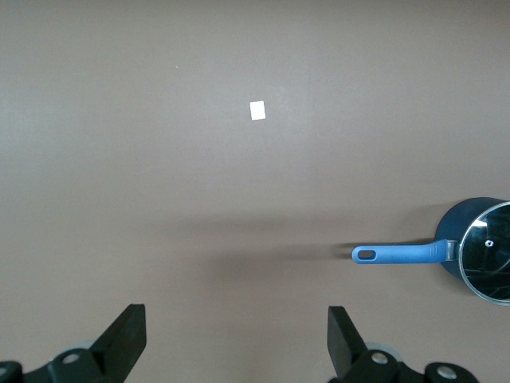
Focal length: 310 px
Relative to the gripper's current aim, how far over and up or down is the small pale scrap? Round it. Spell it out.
One centimetre right, eighteen centimetres up
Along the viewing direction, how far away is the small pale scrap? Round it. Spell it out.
Fifty-four centimetres
